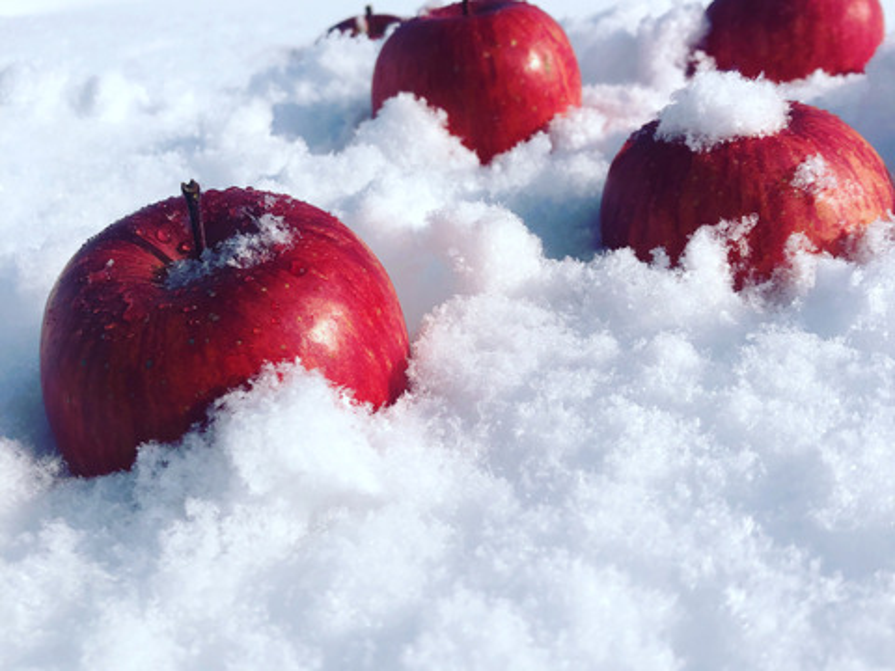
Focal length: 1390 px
Q1. Looking at this picture, how long is the apple near 209,317, in meters?
A1. about 0.080m

